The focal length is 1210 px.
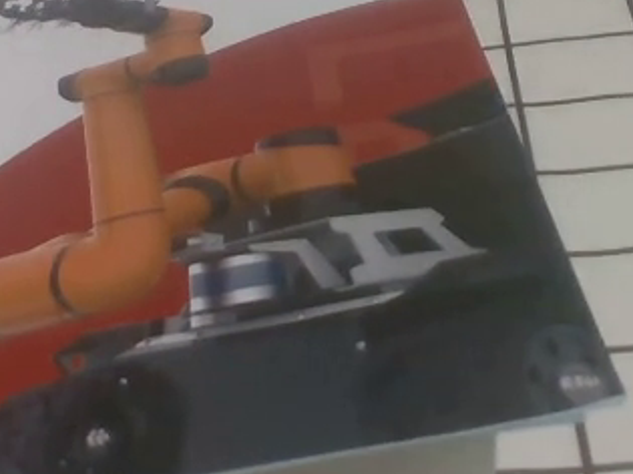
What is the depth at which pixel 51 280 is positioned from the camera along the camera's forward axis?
0.28 meters

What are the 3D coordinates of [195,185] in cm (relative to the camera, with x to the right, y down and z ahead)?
(-3.0, -1.3, 29.8)

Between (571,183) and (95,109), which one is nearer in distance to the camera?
(95,109)

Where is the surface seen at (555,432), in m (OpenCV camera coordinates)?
(0.060, 0.049, 0.303)

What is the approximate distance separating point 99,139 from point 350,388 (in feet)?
0.38

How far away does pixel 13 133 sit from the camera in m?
0.33

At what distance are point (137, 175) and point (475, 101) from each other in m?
0.09

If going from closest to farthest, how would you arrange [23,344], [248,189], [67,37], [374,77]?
[23,344], [248,189], [374,77], [67,37]

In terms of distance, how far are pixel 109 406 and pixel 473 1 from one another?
0.904ft

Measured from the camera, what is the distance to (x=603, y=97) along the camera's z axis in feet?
1.34

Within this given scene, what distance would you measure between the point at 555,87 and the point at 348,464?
0.732 feet

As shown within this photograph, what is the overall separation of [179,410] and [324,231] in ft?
0.19

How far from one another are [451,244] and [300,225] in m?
0.04

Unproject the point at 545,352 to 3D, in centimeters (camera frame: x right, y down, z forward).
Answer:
(4.6, 2.3, 24.1)

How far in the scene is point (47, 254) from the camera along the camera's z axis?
0.28 meters

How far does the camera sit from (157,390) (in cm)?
24.7

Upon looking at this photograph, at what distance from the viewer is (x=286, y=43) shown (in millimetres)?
346

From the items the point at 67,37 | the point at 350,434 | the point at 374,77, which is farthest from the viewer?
the point at 67,37

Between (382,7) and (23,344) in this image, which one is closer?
(23,344)

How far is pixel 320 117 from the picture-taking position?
1.033 ft

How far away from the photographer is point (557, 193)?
0.37m

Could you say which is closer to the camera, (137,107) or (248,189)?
(248,189)

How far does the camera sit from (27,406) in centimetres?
24.8
